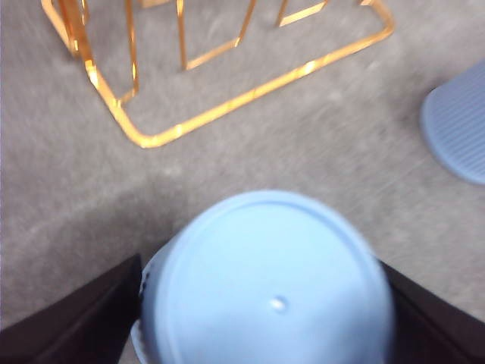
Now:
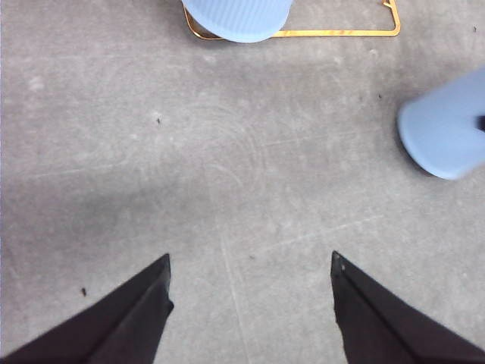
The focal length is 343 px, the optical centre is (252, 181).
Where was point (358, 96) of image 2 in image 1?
[377, 132]
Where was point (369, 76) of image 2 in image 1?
[381, 99]
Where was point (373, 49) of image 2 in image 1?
[372, 63]
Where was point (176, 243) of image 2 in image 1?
out of view
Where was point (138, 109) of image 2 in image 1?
hidden
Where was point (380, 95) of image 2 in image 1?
[404, 118]
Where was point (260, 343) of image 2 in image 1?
out of view
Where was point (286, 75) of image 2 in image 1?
[278, 146]
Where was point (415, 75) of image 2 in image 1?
[436, 72]
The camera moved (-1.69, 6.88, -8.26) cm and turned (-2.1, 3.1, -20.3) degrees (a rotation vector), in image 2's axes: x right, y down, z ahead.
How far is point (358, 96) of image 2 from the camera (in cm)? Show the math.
Same point in image 1: (377, 132)
Lens distortion: small
Without the rotation = (377, 132) rotated by (2.1, -3.1, 20.3) degrees = (368, 163)
Parallax in y = 163 − 96 = 67 px
Pixels from centre = 163 − 181 = -18 px
Depth = (focal length × move down − pixels from centre × move ahead) ÷ parallax = (343 × 6.88 − (-18) × (-8.26)) ÷ 67 = (2359.84 − 148.68) ÷ 67 = 2211.16 ÷ 67 = 33.0 cm
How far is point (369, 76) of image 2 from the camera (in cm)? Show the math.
Same point in image 1: (381, 99)
Lens distortion: small
Without the rotation = (381, 99) rotated by (2.1, -3.1, 20.3) degrees = (384, 134)
Parallax in y = 134 − 76 = 58 px
Pixels from centre = 134 − 181 = -47 px
Depth = (focal length × move down − pixels from centre × move ahead) ÷ parallax = (343 × 6.88 − (-47) × (-8.26)) ÷ 58 = (2359.84 − 388.22) ÷ 58 = 1971.62 ÷ 58 = 34.0 cm
